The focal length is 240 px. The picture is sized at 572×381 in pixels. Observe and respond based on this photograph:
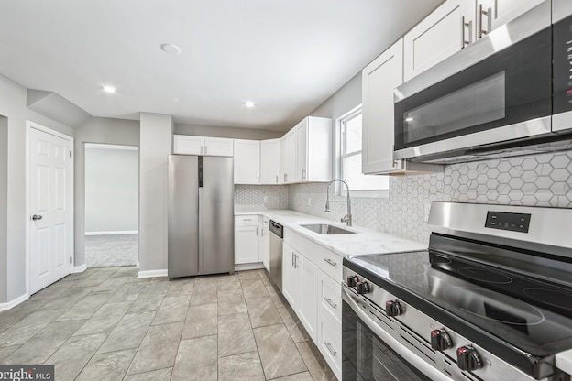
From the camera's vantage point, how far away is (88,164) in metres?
6.37

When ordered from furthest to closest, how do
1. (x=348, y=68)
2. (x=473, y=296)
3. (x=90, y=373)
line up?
(x=348, y=68) > (x=90, y=373) > (x=473, y=296)

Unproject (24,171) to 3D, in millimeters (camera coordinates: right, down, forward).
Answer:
(-3074, -221, 2763)

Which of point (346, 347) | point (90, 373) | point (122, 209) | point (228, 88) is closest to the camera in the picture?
point (346, 347)

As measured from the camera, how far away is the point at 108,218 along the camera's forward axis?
21.5 feet

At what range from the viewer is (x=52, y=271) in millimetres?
3233

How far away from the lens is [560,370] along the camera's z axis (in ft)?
1.70

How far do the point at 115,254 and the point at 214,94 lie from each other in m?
3.94

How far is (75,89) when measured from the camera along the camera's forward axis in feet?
9.11

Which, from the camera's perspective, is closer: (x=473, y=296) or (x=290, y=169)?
(x=473, y=296)

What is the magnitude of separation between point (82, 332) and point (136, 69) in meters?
2.51

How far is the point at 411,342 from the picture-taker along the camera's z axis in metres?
0.86

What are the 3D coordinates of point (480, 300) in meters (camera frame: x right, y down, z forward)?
(0.66, 0.38, 0.81)

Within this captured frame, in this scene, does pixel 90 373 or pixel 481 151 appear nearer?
pixel 481 151

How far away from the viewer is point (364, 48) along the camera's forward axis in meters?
2.00

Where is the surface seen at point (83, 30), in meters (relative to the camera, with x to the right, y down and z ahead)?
(-1.51, -1.20, 1.76)

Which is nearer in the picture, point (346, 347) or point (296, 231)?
point (346, 347)

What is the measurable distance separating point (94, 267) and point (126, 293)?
155 centimetres

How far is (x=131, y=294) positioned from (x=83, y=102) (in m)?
2.61

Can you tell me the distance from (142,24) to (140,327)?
2547mm

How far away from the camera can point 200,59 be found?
2.18m

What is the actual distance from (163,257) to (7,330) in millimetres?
1610

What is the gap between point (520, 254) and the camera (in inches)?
40.1
